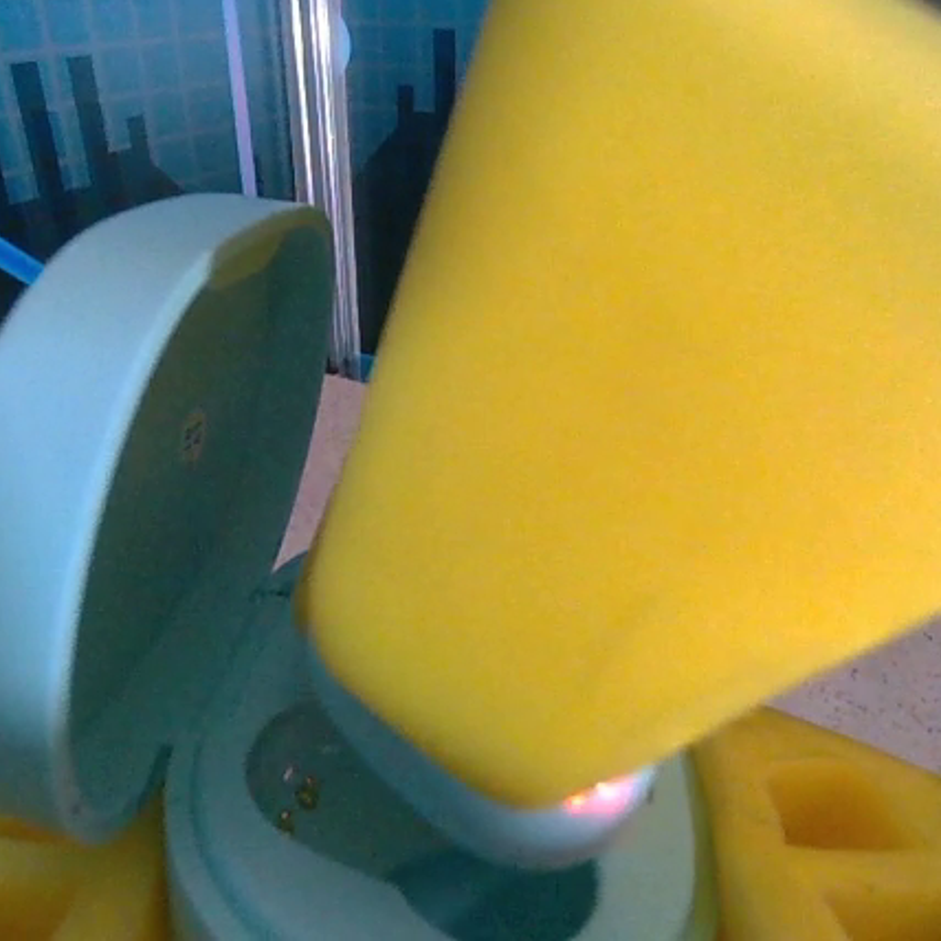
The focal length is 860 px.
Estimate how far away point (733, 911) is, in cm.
5.3
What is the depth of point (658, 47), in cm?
2.8
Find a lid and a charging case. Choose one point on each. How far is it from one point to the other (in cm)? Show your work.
Lid: at (146, 352), depth ≈ 4.0 cm
Charging case: at (58, 539), depth ≈ 3.7 cm
Gap across the image ≈ 0.9 cm
Depth gap = 4.0 - 3.7 = 0.3 cm
Straight-line distance = √(gap across the image² + depth gap²) = √(0.9² + 0.3²) = 0.9 cm
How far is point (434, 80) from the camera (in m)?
0.712
